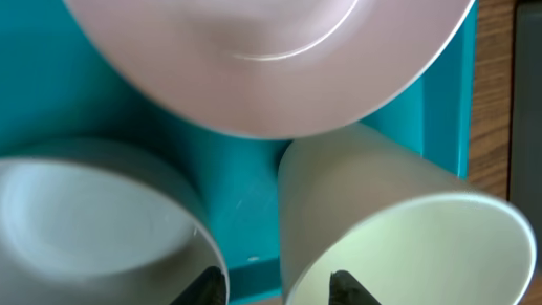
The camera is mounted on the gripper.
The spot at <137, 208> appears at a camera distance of 165 mm.
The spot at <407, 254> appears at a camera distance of 132 mm.
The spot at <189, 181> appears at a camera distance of 168 mm.
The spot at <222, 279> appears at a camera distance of 92 mm.
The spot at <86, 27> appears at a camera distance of 86 mm.
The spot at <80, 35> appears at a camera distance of 136 mm.
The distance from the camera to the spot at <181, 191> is 149 mm.
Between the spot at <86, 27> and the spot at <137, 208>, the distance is 100 mm.
